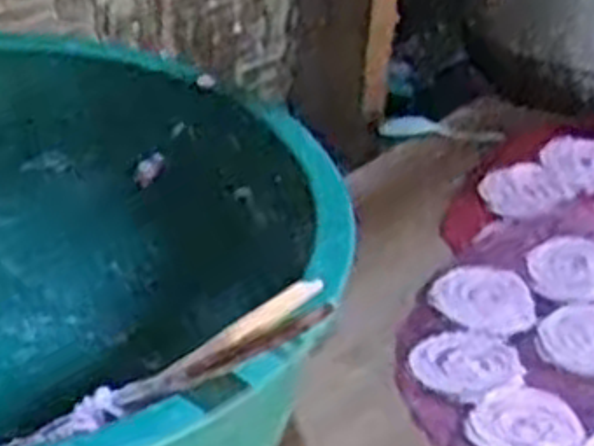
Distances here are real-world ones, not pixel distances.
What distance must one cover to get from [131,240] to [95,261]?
0.107ft

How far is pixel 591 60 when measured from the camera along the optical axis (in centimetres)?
117.7

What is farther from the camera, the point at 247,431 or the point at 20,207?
the point at 20,207

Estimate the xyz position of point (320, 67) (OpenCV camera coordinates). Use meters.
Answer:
(0.024, -0.157, 1.309)

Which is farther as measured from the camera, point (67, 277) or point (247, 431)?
point (67, 277)

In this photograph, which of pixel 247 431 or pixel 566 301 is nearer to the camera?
pixel 247 431

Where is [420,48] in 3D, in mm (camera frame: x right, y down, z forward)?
(139, -197, 1454)

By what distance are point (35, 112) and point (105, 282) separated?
0.434 ft

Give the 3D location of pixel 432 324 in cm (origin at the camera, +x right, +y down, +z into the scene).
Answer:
(10.3, 7.7, 96.6)

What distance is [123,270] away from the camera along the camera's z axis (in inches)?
37.36

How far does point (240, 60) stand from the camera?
4.120 feet

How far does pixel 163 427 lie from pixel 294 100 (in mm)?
783

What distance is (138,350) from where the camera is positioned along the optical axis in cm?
96.8

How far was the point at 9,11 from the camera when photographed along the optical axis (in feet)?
3.398

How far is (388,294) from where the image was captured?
1040 millimetres

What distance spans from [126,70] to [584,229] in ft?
1.354

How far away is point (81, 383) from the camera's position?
930 mm

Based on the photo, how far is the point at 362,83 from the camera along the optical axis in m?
1.286

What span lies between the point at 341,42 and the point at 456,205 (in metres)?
0.264

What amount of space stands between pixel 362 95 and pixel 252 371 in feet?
2.300

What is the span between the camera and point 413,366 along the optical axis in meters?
0.917
